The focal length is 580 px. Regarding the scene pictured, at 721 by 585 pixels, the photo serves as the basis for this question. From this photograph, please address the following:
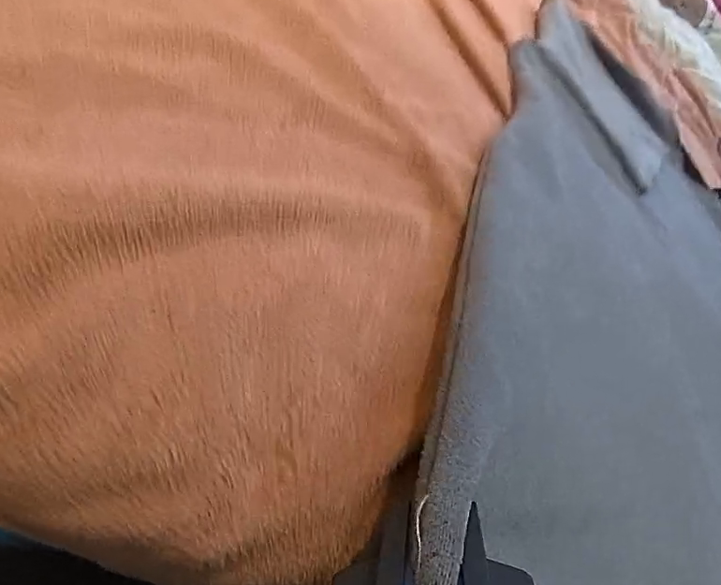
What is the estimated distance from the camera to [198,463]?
120mm

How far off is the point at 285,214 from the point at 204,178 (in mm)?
26

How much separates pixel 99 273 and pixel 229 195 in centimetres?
4.6

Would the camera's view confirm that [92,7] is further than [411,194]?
No

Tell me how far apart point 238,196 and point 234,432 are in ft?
0.219

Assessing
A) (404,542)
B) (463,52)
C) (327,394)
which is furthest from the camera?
(463,52)

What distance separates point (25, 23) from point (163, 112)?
5.4cm

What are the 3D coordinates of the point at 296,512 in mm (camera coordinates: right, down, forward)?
(-16, 51, 128)

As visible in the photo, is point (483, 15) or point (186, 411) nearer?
point (186, 411)

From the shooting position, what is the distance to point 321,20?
0.233 m

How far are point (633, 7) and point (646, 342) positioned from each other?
89.4 cm

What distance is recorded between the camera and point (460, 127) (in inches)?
10.37

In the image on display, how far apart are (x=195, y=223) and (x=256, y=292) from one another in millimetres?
24

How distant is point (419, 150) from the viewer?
8.96 inches

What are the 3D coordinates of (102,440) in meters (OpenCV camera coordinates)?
(-0.055, 0.029, 0.109)

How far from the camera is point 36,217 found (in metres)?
0.119

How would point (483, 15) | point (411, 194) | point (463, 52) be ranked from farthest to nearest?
point (483, 15), point (463, 52), point (411, 194)

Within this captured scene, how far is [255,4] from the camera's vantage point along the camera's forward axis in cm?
21.0

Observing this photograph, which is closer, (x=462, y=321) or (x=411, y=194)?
(x=462, y=321)

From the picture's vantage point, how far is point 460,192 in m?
0.232

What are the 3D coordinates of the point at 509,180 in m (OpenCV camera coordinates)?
(0.067, -0.052, 0.254)

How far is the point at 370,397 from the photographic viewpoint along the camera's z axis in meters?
0.156

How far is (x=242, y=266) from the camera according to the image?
14.9 centimetres
